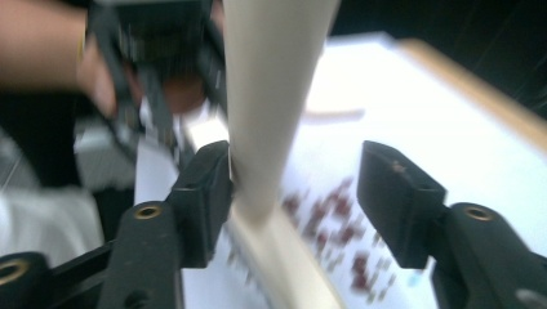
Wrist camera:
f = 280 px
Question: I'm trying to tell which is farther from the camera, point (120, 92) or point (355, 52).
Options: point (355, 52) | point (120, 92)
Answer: point (355, 52)

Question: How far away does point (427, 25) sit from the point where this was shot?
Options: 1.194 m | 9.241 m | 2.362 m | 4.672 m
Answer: 1.194 m

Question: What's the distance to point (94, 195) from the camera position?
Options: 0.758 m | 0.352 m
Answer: 0.352 m

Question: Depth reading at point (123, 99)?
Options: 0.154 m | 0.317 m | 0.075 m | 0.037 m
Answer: 0.154 m

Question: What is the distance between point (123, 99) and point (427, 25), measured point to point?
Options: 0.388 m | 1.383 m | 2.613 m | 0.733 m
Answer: 1.383 m

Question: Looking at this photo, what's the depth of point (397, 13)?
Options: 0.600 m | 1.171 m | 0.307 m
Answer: 1.171 m

